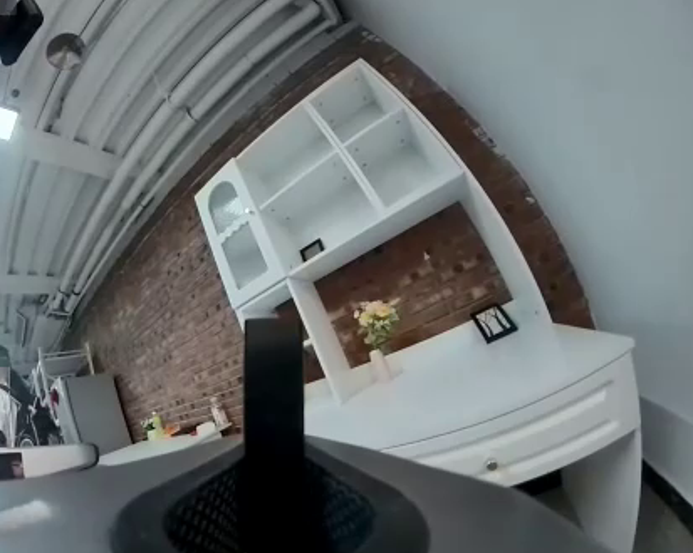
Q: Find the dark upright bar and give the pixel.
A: (270, 413)
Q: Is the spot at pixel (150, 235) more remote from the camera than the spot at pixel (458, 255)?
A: yes
